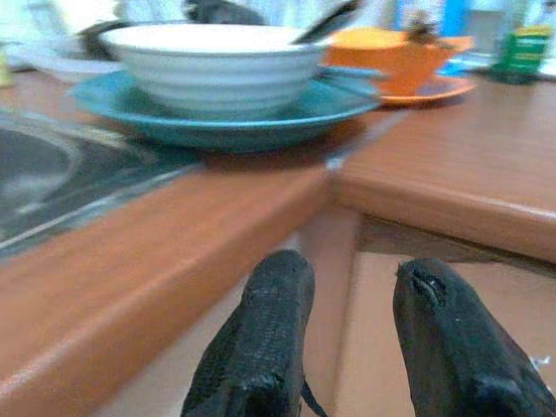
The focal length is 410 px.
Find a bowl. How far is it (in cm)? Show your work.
Pixel: (203, 71)
Opposite edges: (128, 69), (314, 74)
Span in the image = sqrt((314 - 128)^2 + (74 - 69)^2) = 186 px
Actual span ≈ 11.9 cm
Depth = focal length * actual span / span in the image = 410 * 11.9 / 186 = 26.2 cm
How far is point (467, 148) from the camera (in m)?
0.333
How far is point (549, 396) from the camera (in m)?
0.062
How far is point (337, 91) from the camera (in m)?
0.332
